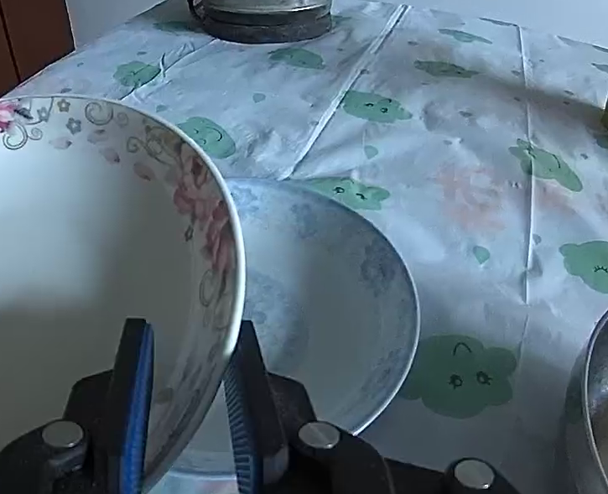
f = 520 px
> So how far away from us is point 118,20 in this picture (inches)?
83.6
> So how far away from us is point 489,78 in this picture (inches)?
19.3
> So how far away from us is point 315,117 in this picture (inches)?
16.2
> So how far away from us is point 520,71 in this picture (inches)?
20.1
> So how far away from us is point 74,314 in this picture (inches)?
5.7
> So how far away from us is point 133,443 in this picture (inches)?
2.9
